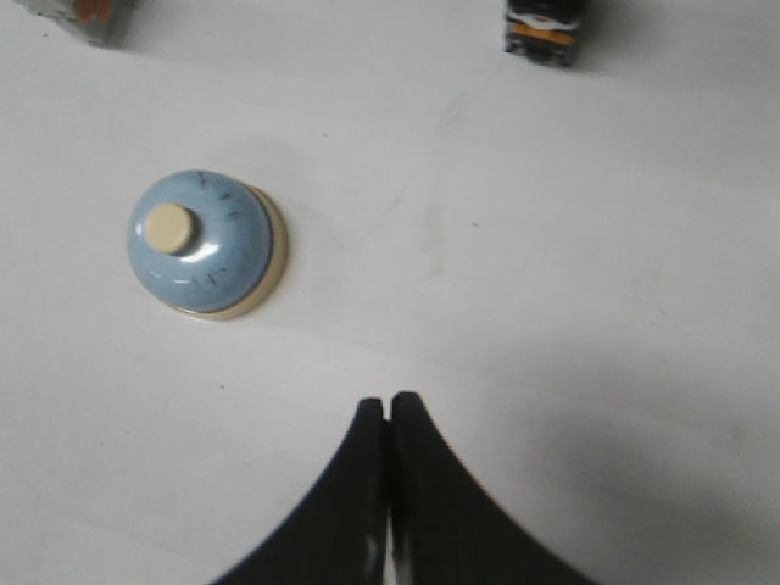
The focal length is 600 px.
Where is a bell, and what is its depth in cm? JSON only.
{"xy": [200, 240], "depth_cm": 23.6}
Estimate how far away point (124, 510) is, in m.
0.26
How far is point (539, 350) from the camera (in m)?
0.25
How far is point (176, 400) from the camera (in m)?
0.27
